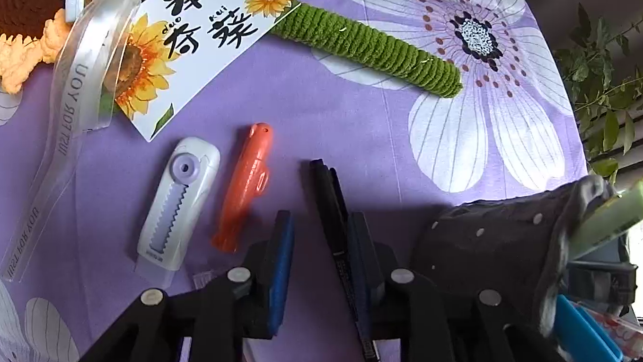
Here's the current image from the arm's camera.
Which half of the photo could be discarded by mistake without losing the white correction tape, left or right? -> Right
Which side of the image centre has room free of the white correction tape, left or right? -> Right
